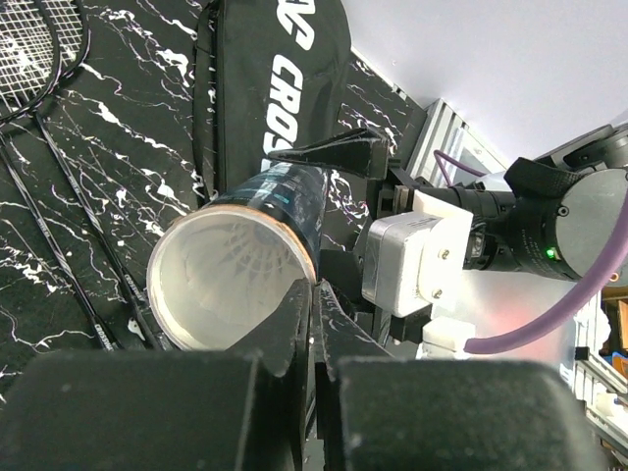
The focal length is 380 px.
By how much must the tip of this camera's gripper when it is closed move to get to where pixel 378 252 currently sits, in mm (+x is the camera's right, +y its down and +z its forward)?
(31, -13, 27)

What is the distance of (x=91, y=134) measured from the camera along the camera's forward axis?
1.399 feet

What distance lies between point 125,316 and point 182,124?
0.245 meters

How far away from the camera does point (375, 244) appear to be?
17.8cm

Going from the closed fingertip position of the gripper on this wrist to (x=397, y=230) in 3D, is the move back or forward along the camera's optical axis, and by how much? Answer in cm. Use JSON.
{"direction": "forward", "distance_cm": 2.2}

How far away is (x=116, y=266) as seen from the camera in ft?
1.304

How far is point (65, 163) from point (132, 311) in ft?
0.563

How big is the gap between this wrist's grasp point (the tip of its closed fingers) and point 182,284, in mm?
52

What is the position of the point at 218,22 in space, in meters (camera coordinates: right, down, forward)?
(-0.137, -0.306, 0.535)

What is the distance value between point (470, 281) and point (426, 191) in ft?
1.587

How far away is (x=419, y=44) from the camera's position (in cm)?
71.1

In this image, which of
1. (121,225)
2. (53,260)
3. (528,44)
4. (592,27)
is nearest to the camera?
(53,260)

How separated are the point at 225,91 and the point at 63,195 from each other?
0.246m

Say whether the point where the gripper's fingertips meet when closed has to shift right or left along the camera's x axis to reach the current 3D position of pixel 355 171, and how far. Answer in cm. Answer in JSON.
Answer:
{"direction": "right", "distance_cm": 2.6}

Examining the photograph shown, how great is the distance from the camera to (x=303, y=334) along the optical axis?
9.3 centimetres

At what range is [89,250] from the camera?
15.57 inches

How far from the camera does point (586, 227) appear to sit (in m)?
0.181

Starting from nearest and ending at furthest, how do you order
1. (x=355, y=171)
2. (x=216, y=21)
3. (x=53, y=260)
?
(x=355, y=171) → (x=53, y=260) → (x=216, y=21)

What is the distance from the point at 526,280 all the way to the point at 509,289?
2.52 inches

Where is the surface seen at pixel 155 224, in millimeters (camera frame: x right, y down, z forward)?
(-183, -17, 436)

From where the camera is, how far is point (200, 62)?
520 mm

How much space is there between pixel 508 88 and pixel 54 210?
0.752 m

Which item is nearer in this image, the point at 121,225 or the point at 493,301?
the point at 121,225

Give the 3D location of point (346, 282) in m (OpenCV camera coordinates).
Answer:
(0.022, 0.030, 0.272)

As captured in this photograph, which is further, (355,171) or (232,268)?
(355,171)

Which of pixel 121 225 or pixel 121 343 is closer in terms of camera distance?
pixel 121 343

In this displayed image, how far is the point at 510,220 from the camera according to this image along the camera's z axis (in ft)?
0.739
